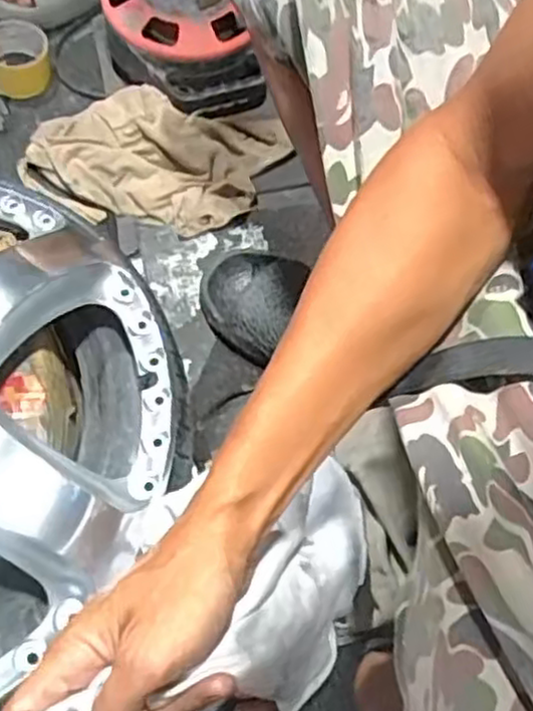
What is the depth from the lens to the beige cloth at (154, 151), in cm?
86.8
